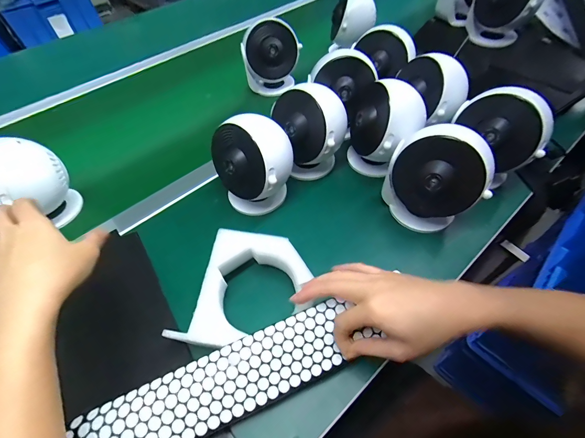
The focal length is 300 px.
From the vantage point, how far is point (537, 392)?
0.902 ft

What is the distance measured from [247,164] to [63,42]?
3.175ft

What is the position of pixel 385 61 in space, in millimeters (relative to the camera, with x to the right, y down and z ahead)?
(150, -256, 481)

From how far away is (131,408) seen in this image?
0.25 metres

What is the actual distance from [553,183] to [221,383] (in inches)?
21.94

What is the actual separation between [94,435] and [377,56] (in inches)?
23.13

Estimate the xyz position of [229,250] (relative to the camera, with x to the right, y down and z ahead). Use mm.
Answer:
(-71, 35, 336)

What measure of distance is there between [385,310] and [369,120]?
0.27 metres

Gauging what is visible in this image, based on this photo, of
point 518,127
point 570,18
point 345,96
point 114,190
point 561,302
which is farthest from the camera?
point 570,18

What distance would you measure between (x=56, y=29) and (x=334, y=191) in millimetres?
1945

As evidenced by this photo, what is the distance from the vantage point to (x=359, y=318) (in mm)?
240

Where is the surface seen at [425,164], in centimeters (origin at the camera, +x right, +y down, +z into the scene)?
(15.0, -6.1, 33.5)

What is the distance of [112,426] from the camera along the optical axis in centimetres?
24.1

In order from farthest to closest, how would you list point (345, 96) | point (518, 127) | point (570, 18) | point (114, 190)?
point (570, 18)
point (114, 190)
point (345, 96)
point (518, 127)

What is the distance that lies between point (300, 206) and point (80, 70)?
964 millimetres

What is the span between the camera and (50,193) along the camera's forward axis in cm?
39.4

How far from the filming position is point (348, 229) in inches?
17.47

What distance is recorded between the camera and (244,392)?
0.26 m

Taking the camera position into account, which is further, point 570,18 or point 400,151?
point 570,18

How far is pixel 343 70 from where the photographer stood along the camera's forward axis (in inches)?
17.34

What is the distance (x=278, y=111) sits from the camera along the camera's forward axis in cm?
41.7

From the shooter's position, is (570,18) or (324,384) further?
(570,18)

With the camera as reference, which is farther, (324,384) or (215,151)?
(215,151)
